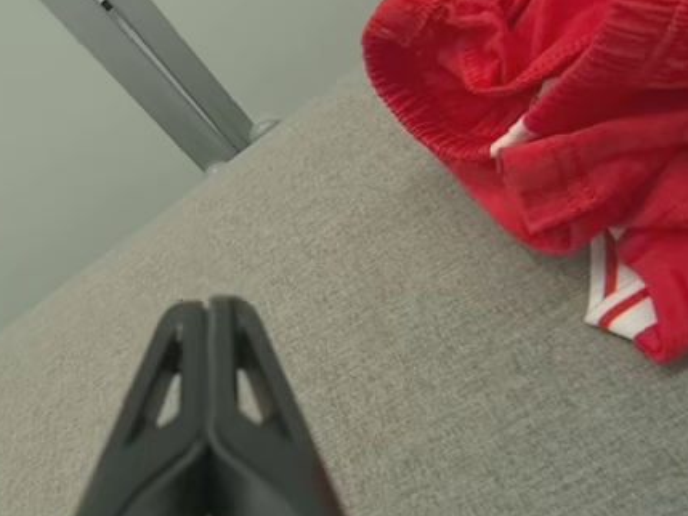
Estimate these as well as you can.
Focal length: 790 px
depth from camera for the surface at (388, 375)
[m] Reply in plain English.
Relative to the camera, the surface at (388, 375) sits at a depth of 0.263 m.

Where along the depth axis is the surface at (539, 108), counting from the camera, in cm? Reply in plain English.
From the viewpoint of this photo, the surface at (539, 108) is 23.0 cm away.

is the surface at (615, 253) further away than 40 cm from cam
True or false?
False.

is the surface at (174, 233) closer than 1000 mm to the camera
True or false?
True.

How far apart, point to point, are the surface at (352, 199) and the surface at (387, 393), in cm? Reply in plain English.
From the surface at (352, 199) to the surface at (387, 393) it is 10.8 cm.

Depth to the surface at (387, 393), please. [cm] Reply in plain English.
The surface at (387, 393) lies at roughly 25.8 cm from the camera.

